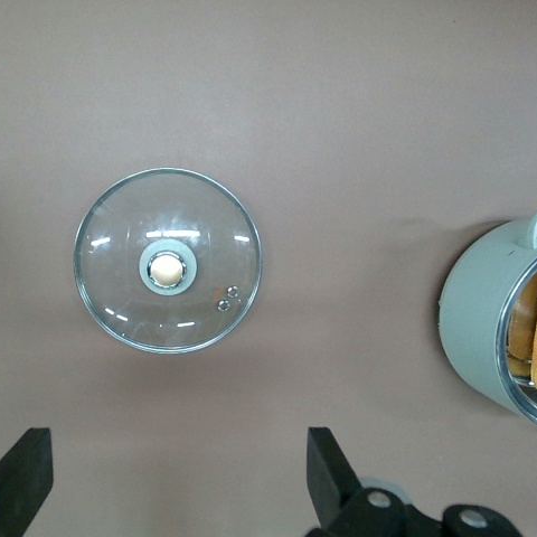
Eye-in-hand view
the lid at (168, 254) approach depth from the fingertips: 0.362 meters.
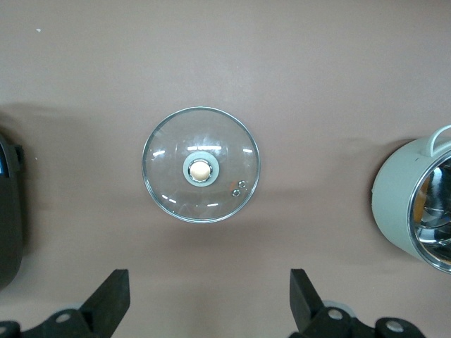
the lid at (201, 158) approach depth from the fingertips: 0.375 meters.
